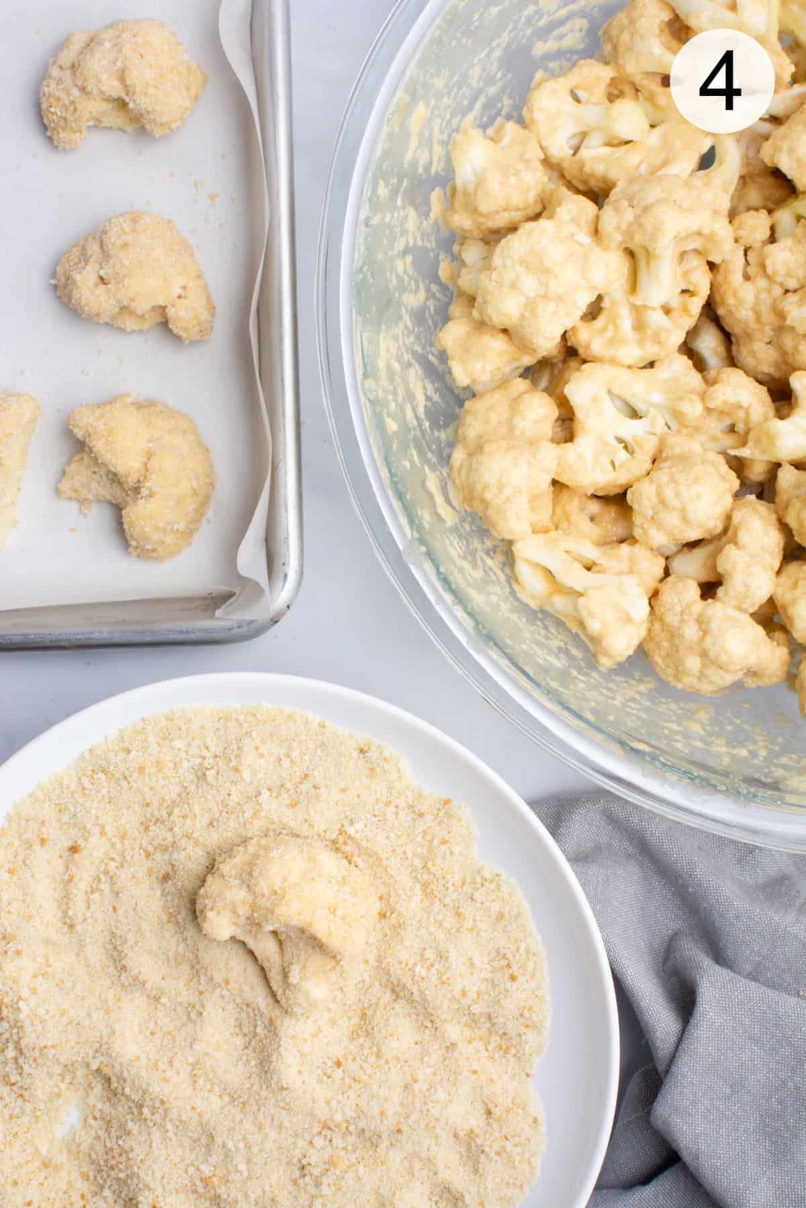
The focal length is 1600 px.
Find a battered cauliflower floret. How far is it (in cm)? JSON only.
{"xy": [293, 915], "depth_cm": 45.2}
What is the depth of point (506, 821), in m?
0.48
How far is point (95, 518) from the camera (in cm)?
50.6
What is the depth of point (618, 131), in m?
0.44
